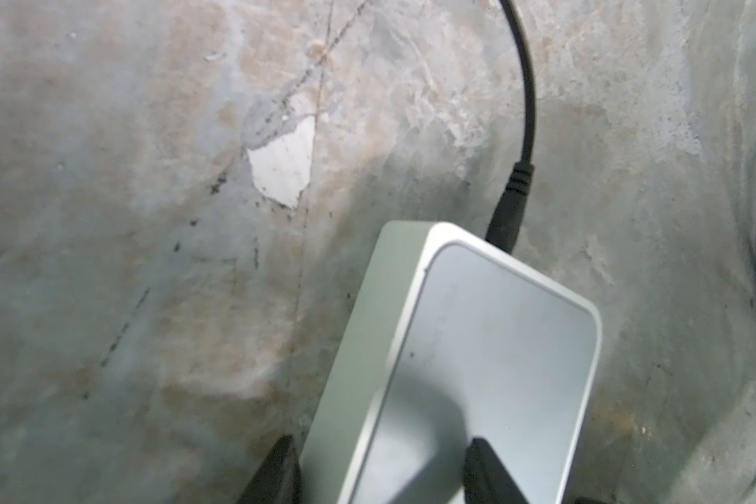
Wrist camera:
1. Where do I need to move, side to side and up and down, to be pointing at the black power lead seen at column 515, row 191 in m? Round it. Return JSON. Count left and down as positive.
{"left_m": -0.04, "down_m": -0.04}
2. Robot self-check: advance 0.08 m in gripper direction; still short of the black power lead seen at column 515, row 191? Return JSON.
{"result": false}
